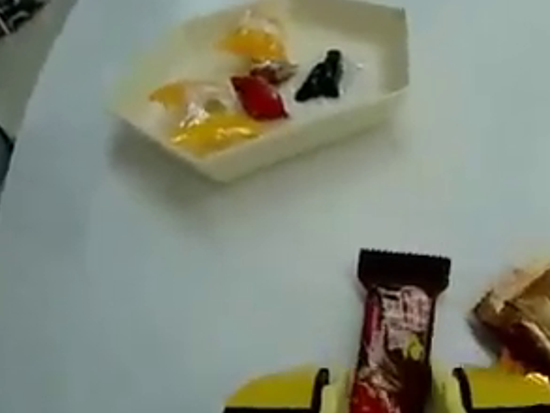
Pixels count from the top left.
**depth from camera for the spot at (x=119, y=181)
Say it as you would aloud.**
Twenty-five centimetres.

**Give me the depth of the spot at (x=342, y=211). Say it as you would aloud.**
Nineteen centimetres.

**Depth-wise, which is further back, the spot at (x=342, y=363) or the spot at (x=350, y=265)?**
The spot at (x=350, y=265).

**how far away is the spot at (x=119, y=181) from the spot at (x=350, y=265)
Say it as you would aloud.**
Sixteen centimetres.

